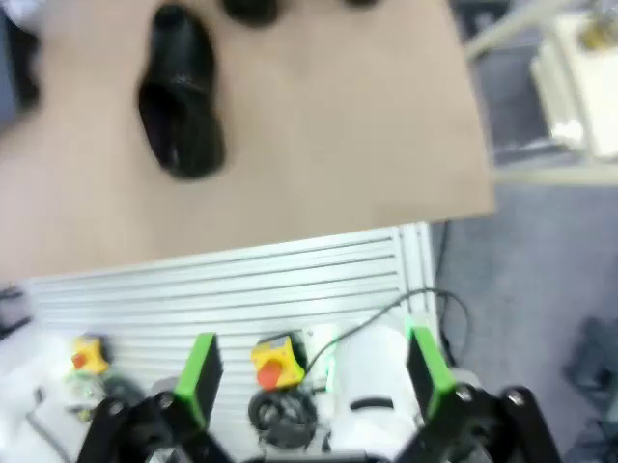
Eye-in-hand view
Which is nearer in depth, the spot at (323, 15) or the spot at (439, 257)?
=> The spot at (323, 15).
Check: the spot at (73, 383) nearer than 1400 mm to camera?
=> Yes.
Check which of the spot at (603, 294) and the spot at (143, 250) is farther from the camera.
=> The spot at (603, 294).
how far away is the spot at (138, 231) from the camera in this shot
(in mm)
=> 493 mm.
